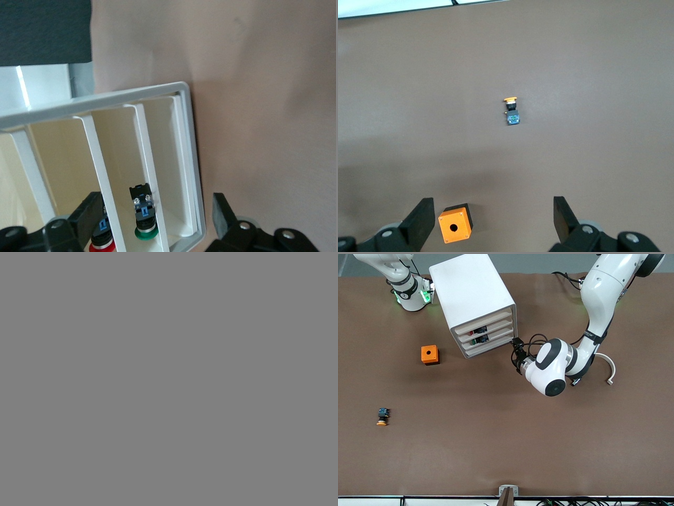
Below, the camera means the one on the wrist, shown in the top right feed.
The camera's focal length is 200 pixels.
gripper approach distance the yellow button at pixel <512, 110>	17.0 inches.
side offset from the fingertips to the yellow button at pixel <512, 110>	1.1 inches to the right.
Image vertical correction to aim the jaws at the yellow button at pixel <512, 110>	Up.
